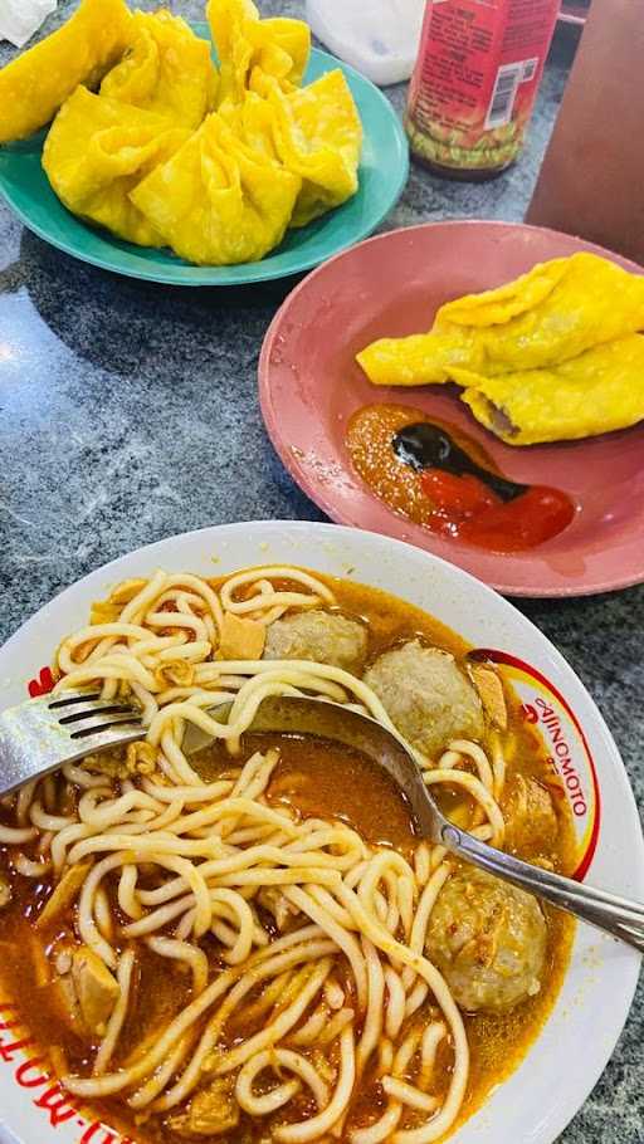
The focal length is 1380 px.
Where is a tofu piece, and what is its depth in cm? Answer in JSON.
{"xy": [93, 988], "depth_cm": 32.8}
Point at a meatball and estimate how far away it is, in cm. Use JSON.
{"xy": [487, 942], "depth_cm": 34.0}
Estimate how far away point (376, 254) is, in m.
0.51
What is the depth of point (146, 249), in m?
0.53
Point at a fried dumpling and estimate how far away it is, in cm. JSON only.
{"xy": [218, 199], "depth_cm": 50.0}
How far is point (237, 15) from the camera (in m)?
0.54
